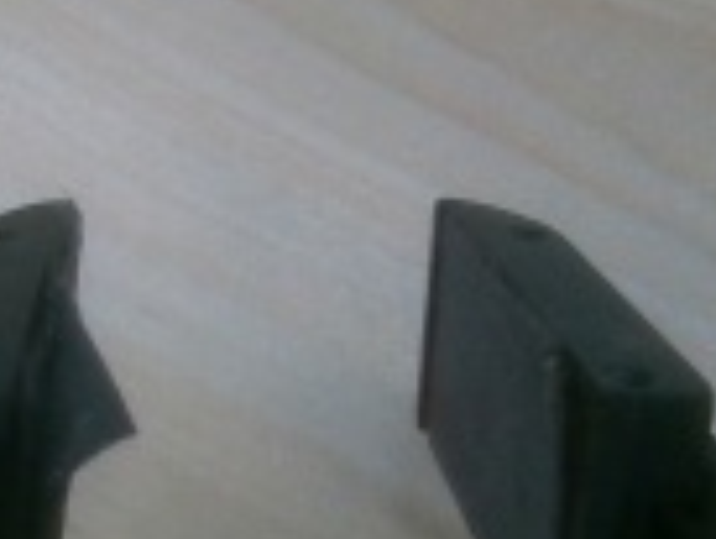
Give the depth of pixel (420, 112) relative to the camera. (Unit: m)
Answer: Around 0.15m
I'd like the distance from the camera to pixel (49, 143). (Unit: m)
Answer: Around 0.15m
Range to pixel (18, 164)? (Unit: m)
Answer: Around 0.15m
